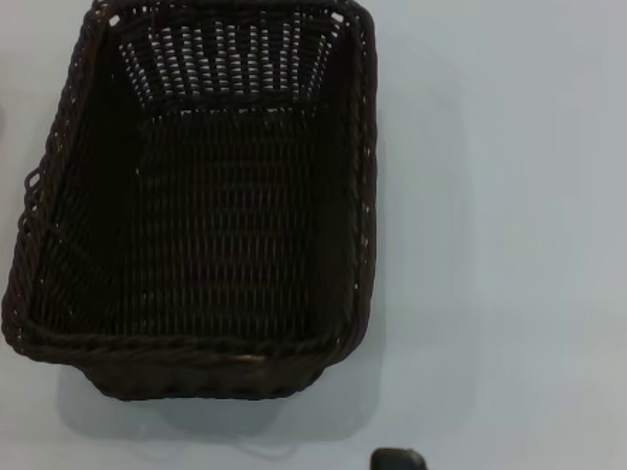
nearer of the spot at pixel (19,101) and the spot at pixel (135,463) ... the spot at pixel (135,463)
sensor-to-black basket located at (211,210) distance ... 58.3 cm
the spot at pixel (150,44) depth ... 60.3 cm
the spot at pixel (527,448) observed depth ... 49.0 cm
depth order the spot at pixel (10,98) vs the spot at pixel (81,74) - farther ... the spot at pixel (10,98)
